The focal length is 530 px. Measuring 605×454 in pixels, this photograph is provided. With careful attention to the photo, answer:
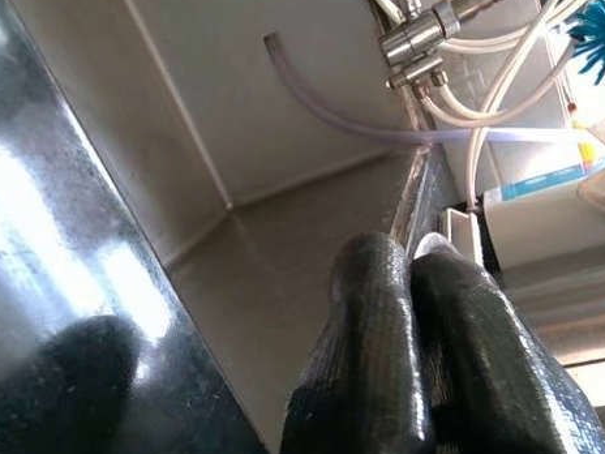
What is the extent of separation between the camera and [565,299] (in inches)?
13.77

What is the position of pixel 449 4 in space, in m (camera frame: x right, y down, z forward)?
(0.095, -0.143, 0.338)

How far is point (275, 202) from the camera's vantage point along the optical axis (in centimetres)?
51.3

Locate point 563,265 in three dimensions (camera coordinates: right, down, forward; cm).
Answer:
(19.7, 2.9, 38.4)

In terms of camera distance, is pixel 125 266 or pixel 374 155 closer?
pixel 125 266

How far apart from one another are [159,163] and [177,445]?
1.465 ft

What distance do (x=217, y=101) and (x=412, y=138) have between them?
19.6 cm

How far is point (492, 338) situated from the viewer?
0.06 m

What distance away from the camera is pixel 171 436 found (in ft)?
0.24

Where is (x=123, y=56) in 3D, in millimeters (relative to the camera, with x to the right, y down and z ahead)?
(-164, -156, 494)

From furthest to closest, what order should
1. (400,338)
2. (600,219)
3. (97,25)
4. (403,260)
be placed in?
(97,25) > (600,219) > (403,260) > (400,338)

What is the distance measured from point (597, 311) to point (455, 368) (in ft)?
1.10

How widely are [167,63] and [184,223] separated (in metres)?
0.16

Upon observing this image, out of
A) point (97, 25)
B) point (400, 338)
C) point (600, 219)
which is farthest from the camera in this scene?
point (97, 25)

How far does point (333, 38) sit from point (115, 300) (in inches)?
17.02

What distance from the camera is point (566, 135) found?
0.49 m

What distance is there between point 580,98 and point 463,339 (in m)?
0.50

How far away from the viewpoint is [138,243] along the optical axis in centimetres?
8.0

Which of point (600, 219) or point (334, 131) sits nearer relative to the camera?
point (600, 219)

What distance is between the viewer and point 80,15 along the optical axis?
0.46 metres

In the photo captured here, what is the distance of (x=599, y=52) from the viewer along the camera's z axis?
1.149 ft

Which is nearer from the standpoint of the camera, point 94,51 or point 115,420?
point 115,420

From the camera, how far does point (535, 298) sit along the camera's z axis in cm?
35.9
